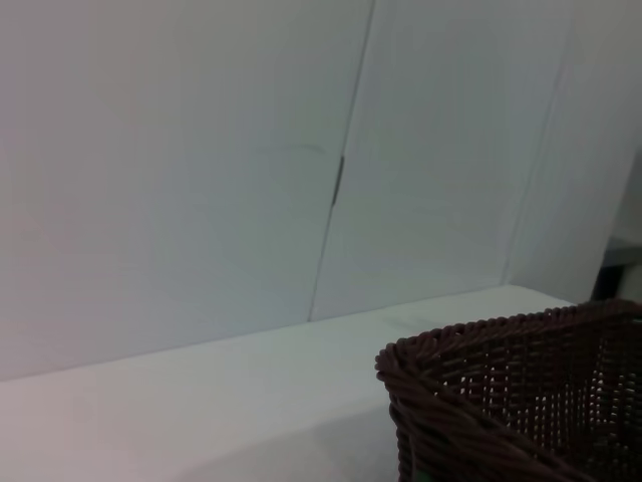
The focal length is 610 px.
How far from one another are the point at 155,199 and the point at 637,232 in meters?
1.076

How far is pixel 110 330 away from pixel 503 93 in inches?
21.59

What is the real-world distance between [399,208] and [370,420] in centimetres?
28.0

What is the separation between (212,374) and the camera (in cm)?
55.9

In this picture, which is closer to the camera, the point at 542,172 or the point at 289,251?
the point at 289,251

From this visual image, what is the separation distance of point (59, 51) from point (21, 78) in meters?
0.032

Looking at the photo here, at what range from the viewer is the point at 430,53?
66.9cm

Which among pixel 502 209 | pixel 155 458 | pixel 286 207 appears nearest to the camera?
pixel 155 458

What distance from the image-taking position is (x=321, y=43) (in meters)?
0.572

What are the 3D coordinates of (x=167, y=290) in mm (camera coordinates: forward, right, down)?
(556, -134, 43)

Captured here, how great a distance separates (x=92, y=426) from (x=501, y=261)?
64.5cm

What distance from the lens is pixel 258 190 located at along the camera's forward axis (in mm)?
584

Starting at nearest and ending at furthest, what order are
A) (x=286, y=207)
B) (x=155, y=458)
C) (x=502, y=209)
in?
(x=155, y=458)
(x=286, y=207)
(x=502, y=209)

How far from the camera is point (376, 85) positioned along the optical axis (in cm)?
63.6

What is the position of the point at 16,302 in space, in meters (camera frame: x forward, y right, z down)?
(0.474, -0.228, 0.045)

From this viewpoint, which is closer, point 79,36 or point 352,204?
point 79,36

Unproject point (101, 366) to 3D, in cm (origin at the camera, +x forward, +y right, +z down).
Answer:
(53.7, -18.5, 10.7)

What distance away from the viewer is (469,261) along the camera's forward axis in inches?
34.03

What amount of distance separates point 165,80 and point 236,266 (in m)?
0.192

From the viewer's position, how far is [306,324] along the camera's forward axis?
0.694 meters

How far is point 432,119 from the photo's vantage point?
71.2cm

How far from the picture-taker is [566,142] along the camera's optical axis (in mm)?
913

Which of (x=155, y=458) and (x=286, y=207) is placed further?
(x=286, y=207)
